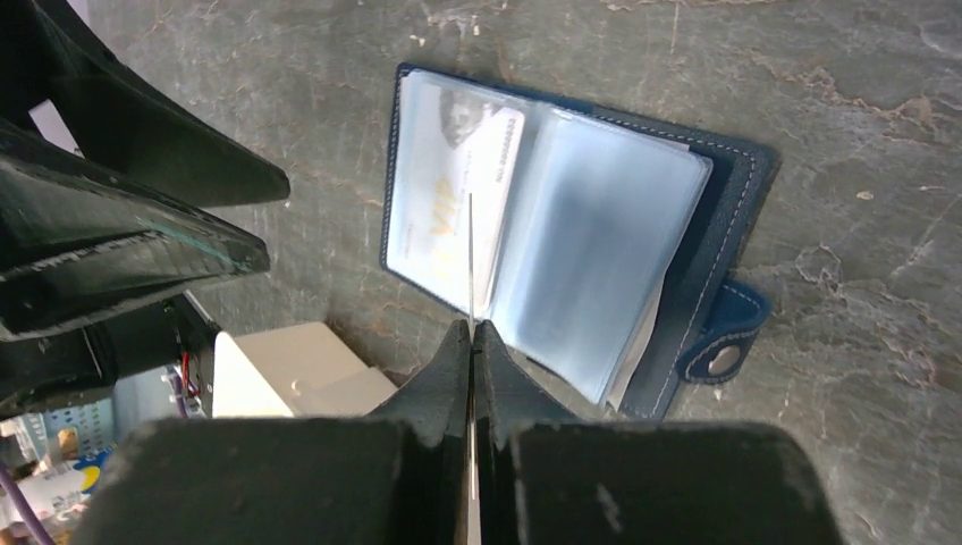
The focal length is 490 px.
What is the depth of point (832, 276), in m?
0.140
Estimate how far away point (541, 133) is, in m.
0.178
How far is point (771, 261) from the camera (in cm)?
14.9
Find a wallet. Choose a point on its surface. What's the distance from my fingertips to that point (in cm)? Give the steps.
Where the fingertips would meet: pixel (473, 329), depth ≈ 15.0 cm
Wallet: pixel (572, 207), depth ≈ 17.6 cm
Forward = object depth − fingertip depth = 17.6 − 15.0 = 2.6 cm
Right of the fingertips ≈ 3.5 cm
Down from the fingertips ≈ -4.1 cm
Distance = √(forward² + right² + down²) = √(2.6² + 3.5² + (-4.1)²) = 6.0 cm
